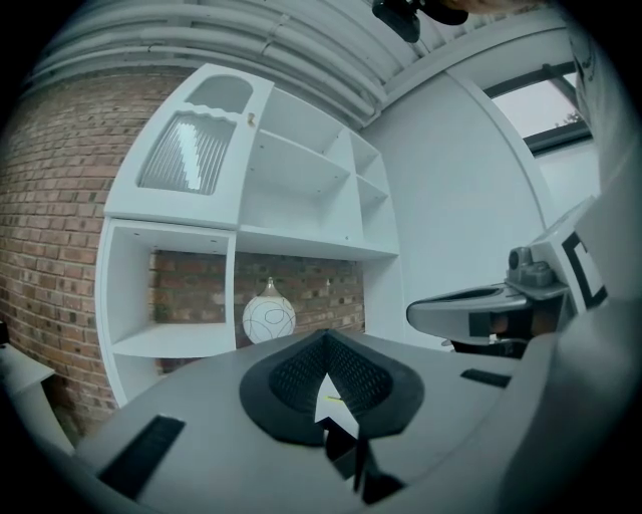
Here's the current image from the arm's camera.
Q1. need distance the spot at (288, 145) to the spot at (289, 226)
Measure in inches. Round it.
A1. Around 13 inches, point to point.

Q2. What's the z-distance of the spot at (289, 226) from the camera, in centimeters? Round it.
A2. Close to 64 centimeters.

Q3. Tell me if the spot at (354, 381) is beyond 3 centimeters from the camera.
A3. yep

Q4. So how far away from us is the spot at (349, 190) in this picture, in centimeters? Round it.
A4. It's roughly 58 centimeters from the lens.

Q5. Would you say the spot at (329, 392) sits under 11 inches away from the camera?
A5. nope

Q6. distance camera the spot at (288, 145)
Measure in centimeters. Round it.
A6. 42 centimeters from the camera.

